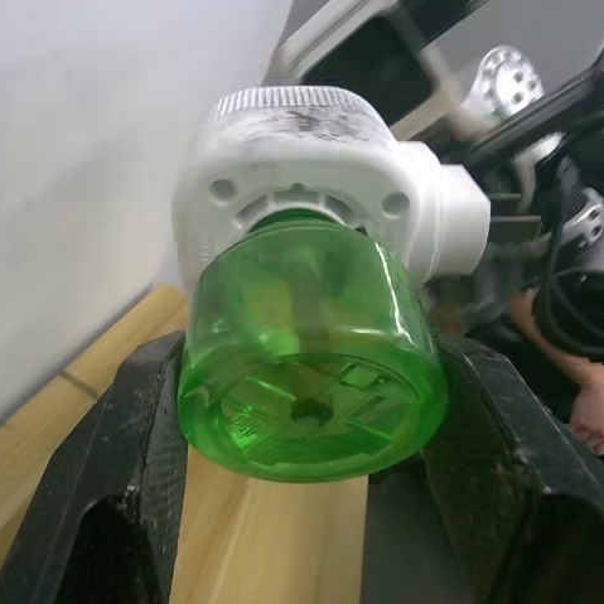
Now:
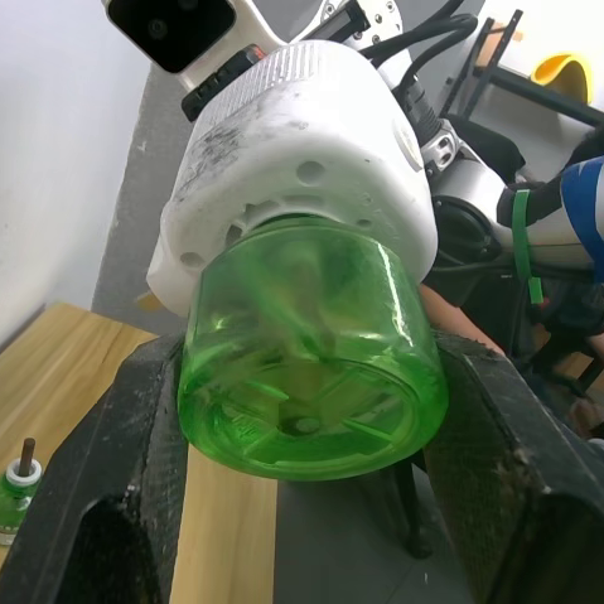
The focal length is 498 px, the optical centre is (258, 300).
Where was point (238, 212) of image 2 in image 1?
moved
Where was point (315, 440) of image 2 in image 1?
on the gripper
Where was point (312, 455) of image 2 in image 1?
on the gripper
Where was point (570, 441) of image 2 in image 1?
on the gripper
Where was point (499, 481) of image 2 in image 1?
on the gripper
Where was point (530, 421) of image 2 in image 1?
on the gripper
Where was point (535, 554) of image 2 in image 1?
on the gripper
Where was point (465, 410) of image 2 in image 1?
on the gripper
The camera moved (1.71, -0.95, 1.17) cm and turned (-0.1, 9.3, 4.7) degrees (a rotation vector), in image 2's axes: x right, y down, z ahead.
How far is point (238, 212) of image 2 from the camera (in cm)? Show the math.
Same point in image 1: it moved, so can't triangulate
Depth ≈ 9.5 cm
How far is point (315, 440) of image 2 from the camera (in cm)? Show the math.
Same point in image 1: it moves with the camera, so can't triangulate
Depth ≈ 8.6 cm
